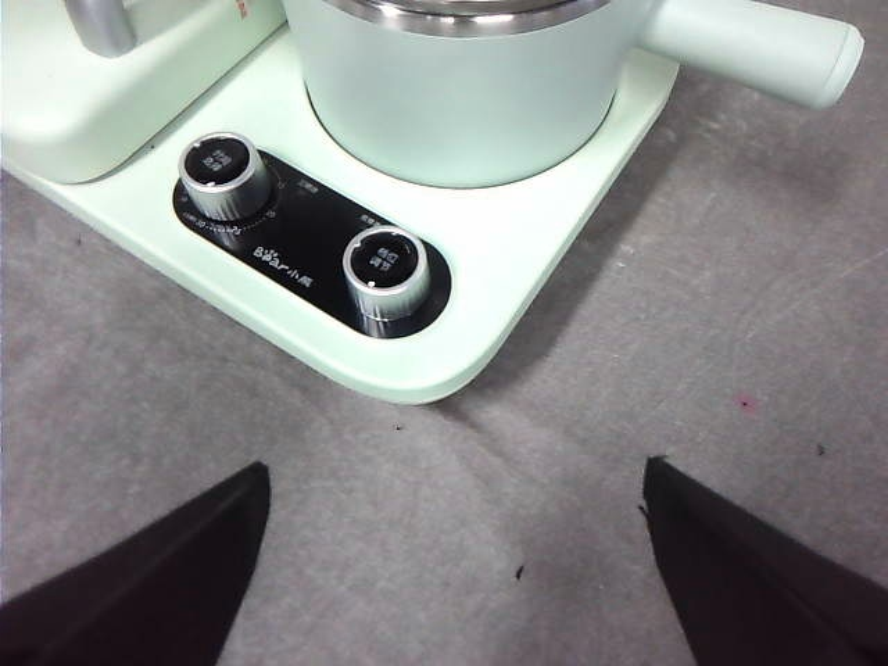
**Question:** right of the claw: the lid near [497, 21]?
**Answer:** Yes

**Question:** Would the lid near [497, 21] remain out ahead of the end effector after it moves 0.08 meters forward?
**Answer:** Yes

**Question:** in gripper frame, up/down to the lid near [497, 21]?
**Answer:** Up 0.092 meters

